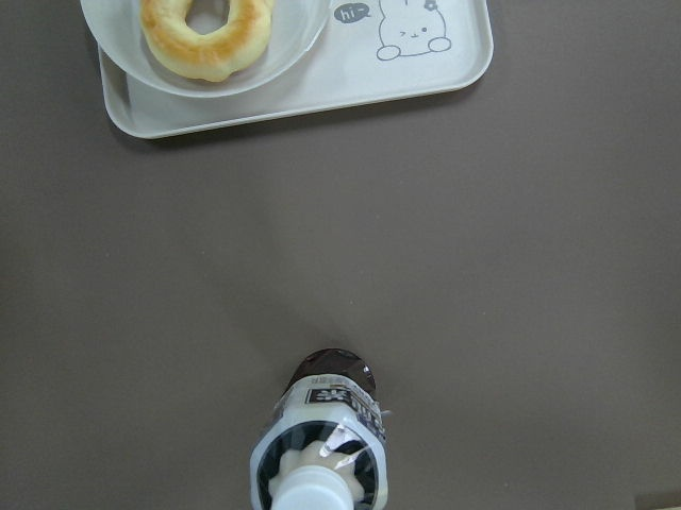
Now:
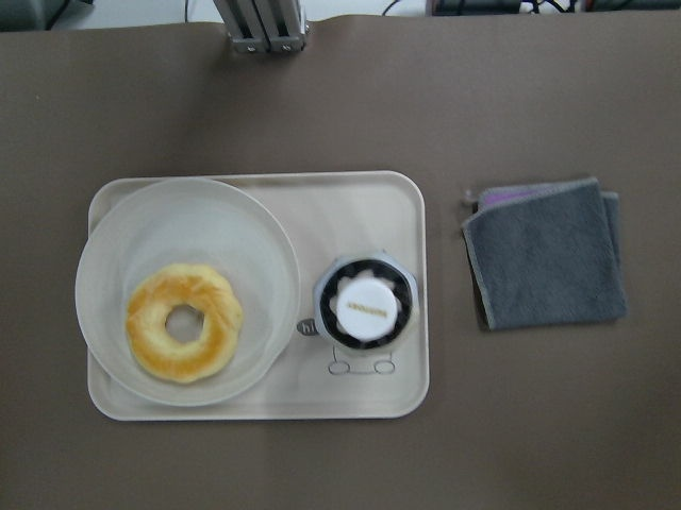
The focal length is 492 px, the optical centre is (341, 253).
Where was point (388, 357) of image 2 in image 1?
[442, 33]
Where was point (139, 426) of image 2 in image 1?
[170, 150]
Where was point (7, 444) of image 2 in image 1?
[20, 194]
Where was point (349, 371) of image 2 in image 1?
[400, 55]
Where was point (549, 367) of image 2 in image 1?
[620, 19]
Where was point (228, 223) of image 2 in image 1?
out of view
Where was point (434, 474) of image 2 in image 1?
[511, 152]
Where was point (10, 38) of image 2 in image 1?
out of view
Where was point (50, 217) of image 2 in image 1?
out of view
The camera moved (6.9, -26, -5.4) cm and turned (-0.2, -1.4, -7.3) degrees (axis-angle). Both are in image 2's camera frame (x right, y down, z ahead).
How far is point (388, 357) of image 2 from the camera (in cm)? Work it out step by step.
In image 1: (442, 33)
Lens distortion: small
With the camera's turn undone = (442, 33) rotated by (0.2, 1.4, 7.3) degrees = (482, 45)
Parallax in y = 45 − 357 = -312 px
Pixels from centre = 45 − 253 = -208 px
Depth = (focal length × move down − pixels from centre × move ahead) / parallax = (492 × (-26) − (-208) × (-5.4)) / (-312) = (-12792 − 1123.2) / (-312) = -13915.2 / (-312) = 44.6 cm
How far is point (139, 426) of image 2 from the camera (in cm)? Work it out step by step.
In image 1: (170, 150)
Lens distortion: small
With the camera's turn undone = (170, 150) rotated by (0.2, 1.4, 7.3) degrees = (198, 129)
Parallax in y = 129 − 426 = -297 px
Pixels from centre = 129 − 253 = -124 px
Depth = (focal length × move down − pixels from centre × move ahead) / parallax = (492 × (-26) − (-124) × (-5.4)) / (-297) = (-12792 − 669.6) / (-297) = -13461.6 / (-297) = 45.3 cm
